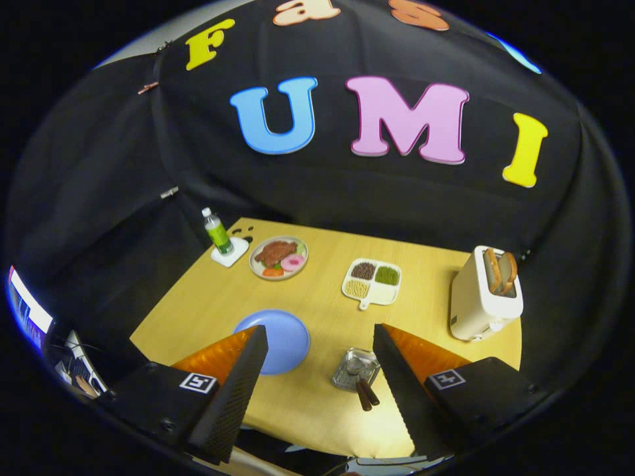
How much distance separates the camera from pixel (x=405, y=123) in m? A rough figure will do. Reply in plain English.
I'd say 0.48 m.
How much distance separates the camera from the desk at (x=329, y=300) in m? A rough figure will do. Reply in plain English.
I'd say 0.56 m.
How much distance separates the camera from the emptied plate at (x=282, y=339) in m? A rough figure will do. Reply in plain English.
I'd say 0.46 m.
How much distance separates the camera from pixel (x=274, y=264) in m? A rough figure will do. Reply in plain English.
I'd say 0.68 m.
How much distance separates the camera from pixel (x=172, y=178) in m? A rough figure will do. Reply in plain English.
I'd say 0.89 m.
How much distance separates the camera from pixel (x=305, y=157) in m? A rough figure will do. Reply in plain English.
I'd say 0.67 m.
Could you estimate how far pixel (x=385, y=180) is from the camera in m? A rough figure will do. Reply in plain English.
It's about 0.63 m away.
